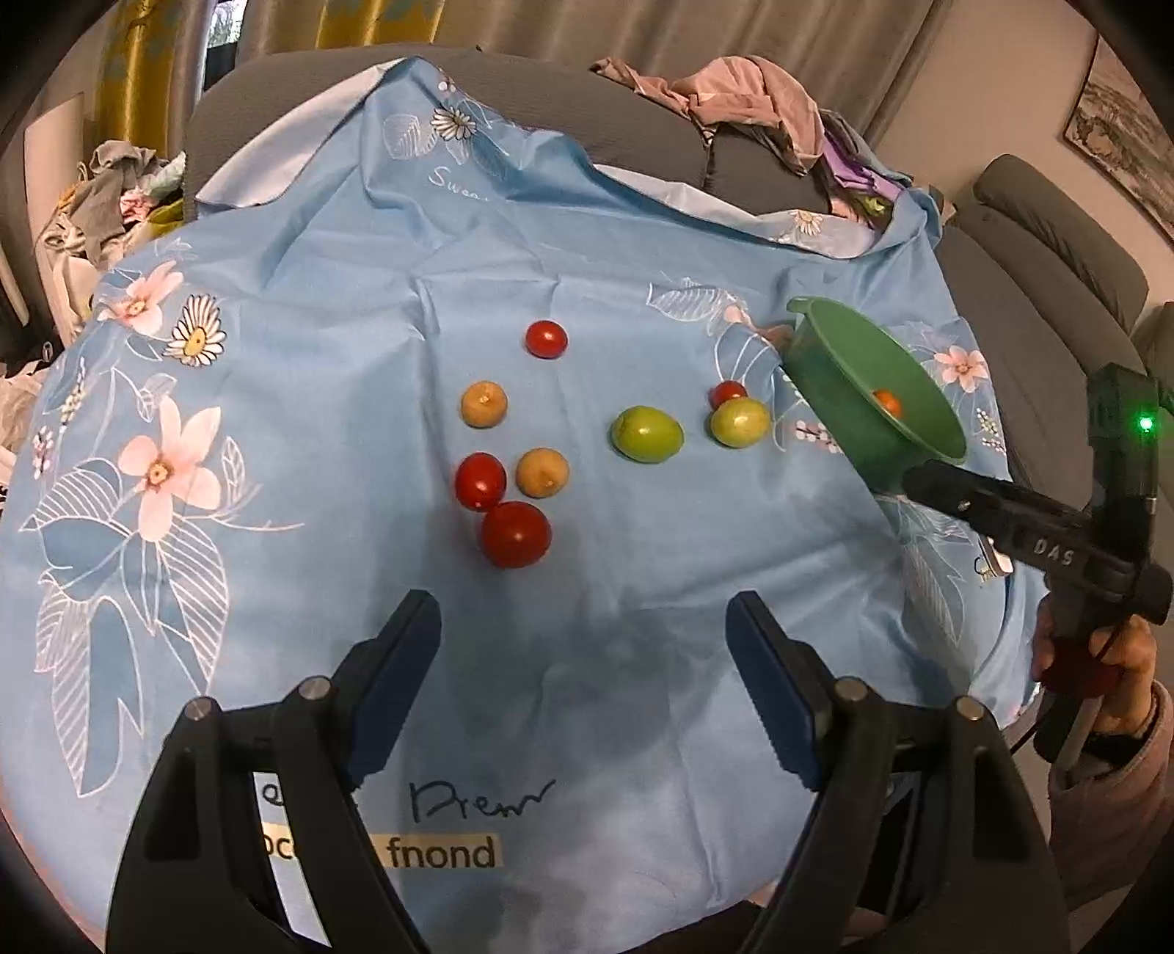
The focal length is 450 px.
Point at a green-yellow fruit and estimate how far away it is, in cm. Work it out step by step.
Position in the image: (646, 435)
Opposite edges: (617, 417), (676, 452)
Size in pixels = sqrt((676 - 617)^2 + (452 - 417)^2) = 69 px
Physical size ≈ 4.1 cm
Distance from the camera = focal length * physical size / size in pixels = 450 * 4.1 / 69 = 26.7 cm
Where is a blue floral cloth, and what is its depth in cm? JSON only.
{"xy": [230, 494], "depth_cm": 17.3}
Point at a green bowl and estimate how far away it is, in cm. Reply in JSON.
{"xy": [837, 359], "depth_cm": 28.5}
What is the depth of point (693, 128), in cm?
53.0
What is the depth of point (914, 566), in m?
0.289
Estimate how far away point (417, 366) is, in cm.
22.6
